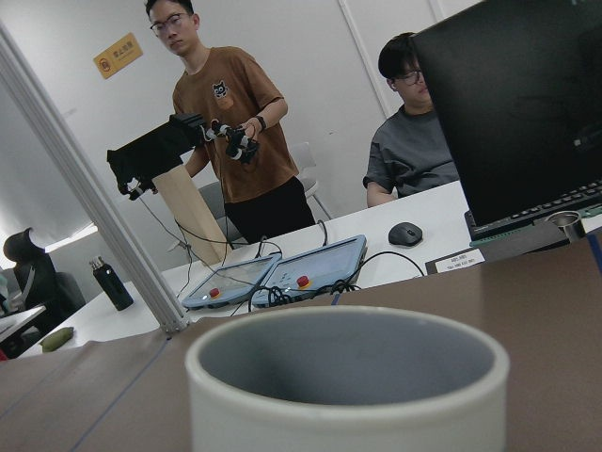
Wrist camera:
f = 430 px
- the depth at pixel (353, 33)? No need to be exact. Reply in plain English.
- From the viewpoint of this photo, pixel (353, 33) is 238 cm away.
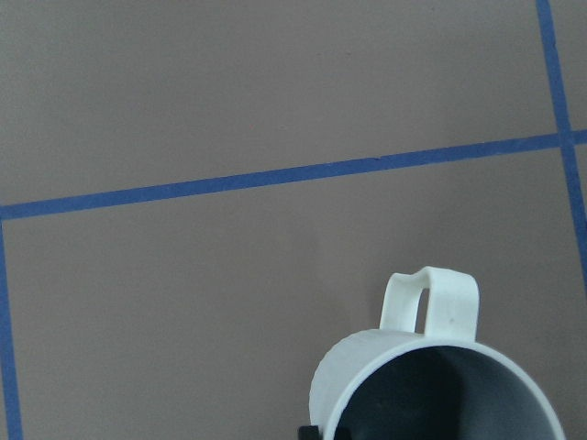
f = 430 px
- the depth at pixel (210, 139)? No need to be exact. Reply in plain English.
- From the viewpoint of this photo, pixel (210, 139) is 30 cm away.
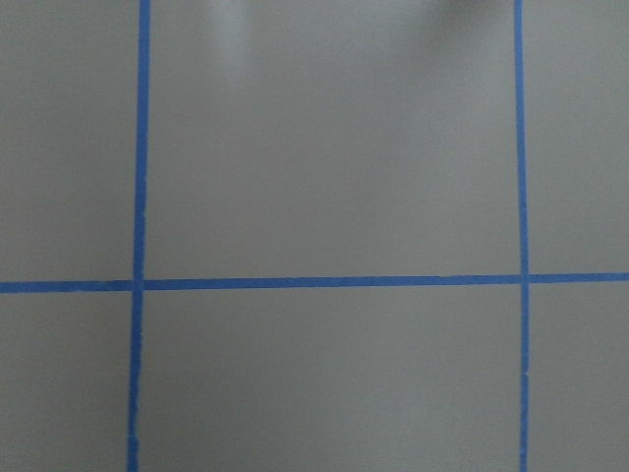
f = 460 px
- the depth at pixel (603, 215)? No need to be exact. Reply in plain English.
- From the viewpoint of this photo, pixel (603, 215) is 52 cm away.
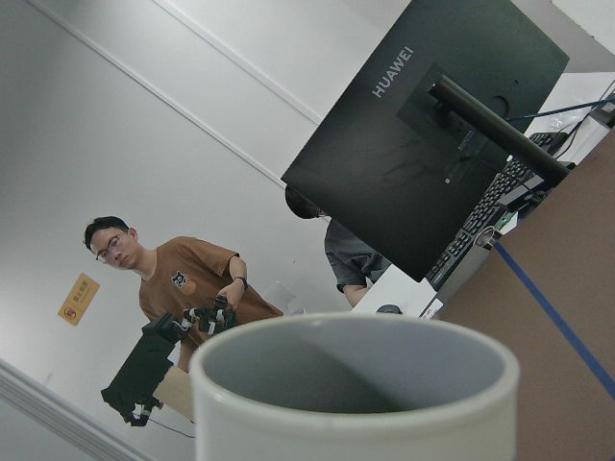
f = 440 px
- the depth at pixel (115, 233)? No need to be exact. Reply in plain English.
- From the viewpoint of this photo, pixel (115, 233) is 205 cm away.
